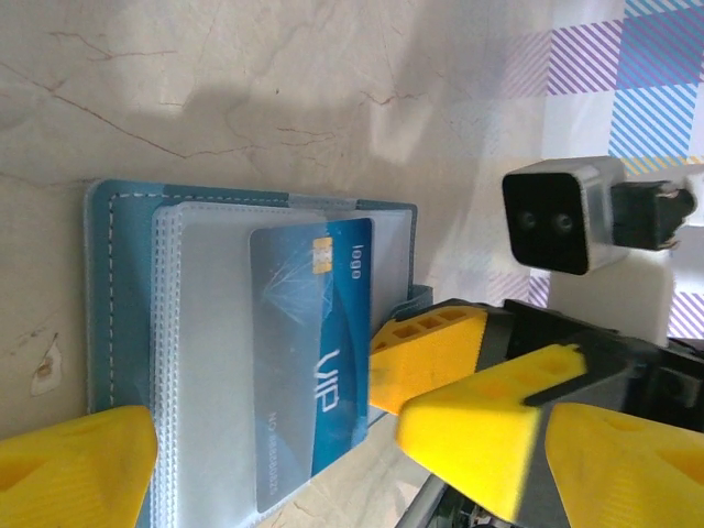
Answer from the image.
Prompt: I'd like to know the distance between the holder at column 121, row 275 and the blue card at column 314, row 341. Reply in plain English.
Response: Measured in 3D, the distance from the holder at column 121, row 275 to the blue card at column 314, row 341 is 6.5 centimetres.

Prompt: Which would the camera see as farther away: point column 510, row 333 or the blue card at column 314, row 341? Reply in plain English.
Response: When point column 510, row 333 and the blue card at column 314, row 341 are compared by camera distance, the farther is point column 510, row 333.

Prompt: What is the distance between point column 121, row 149 and point column 167, row 380, measured point to point? Reply in plain English.
Response: Between point column 121, row 149 and point column 167, row 380, the distance is 5.1 centimetres.

Prompt: Which is nearest the camera out of point column 606, row 471 and point column 167, row 380? Reply in plain English.
Response: Point column 606, row 471 and point column 167, row 380 differ in depth, and the closer of them is point column 606, row 471.

Prompt: I need the actual distance from point column 446, row 275 to point column 606, row 471, not the on-screen one. Reply in plain English.
Response: The straight-line distance between point column 446, row 275 and point column 606, row 471 is 21.4 centimetres.

Prompt: How far into the scene is point column 121, row 149, counting from the camera? Reply in plain English.
Response: Point column 121, row 149 sits 9.1 centimetres from the camera.

Prompt: What's the z-distance of the holder at column 121, row 275 from the camera? Reply in plain English.
Response: In this image, the depth of the holder at column 121, row 275 is roughly 8.7 centimetres.

Prompt: Let me know the depth of point column 446, row 275. Reply in plain English.
Response: Looking through the camera, point column 446, row 275 is about 28.4 centimetres away.

